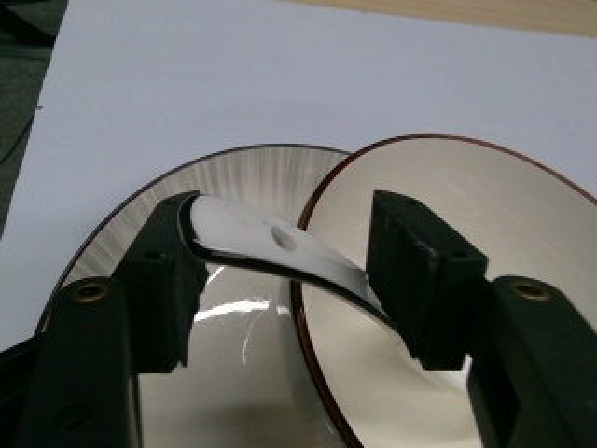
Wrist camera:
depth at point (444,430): 6.0 inches
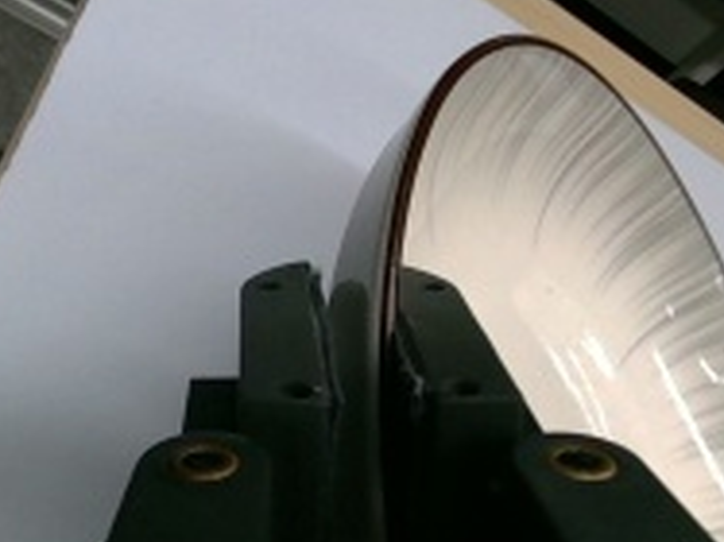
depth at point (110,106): 7.5 inches
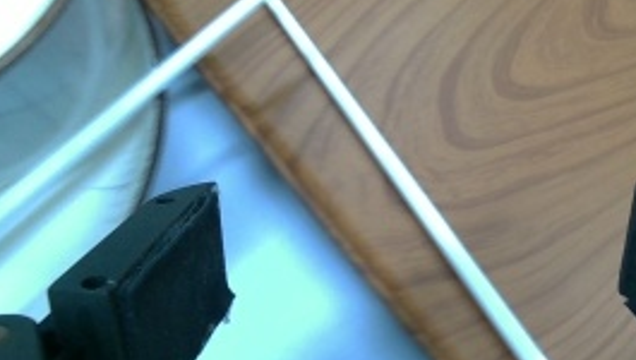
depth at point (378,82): 7.1 inches
